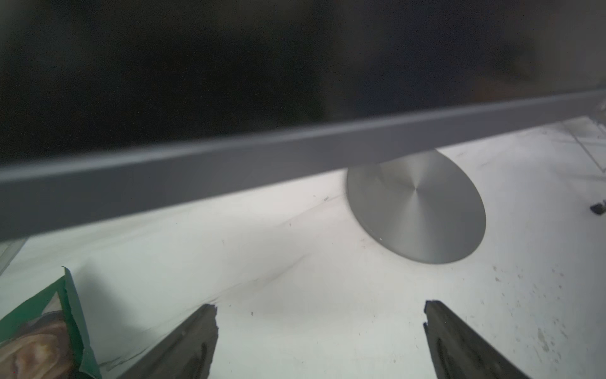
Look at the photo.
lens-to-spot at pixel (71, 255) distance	21.8 cm
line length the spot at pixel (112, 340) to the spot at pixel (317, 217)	22.0 cm
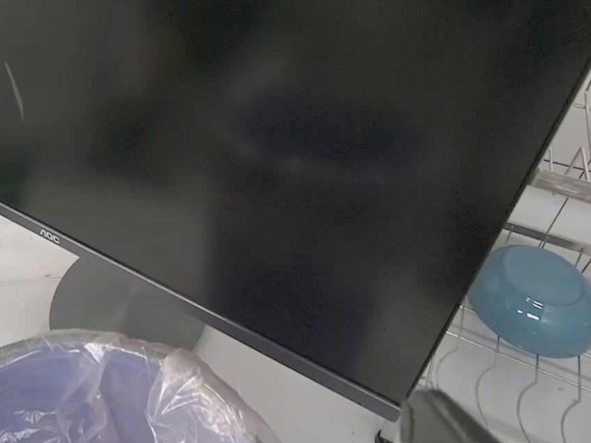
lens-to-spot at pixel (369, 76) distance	22.5 cm
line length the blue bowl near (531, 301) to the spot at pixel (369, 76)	38.9 cm
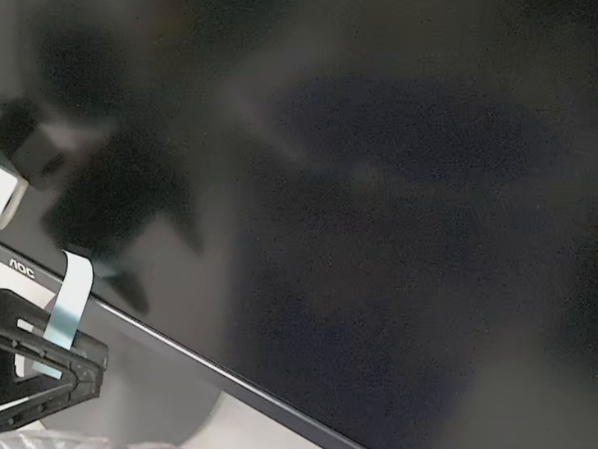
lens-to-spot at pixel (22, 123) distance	25.9 cm
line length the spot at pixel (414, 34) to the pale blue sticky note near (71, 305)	23.4 cm
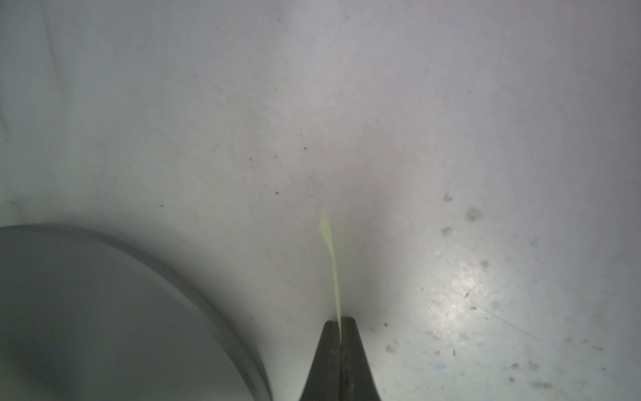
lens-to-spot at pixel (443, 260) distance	8.6 cm
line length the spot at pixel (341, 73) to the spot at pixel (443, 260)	7.6 cm
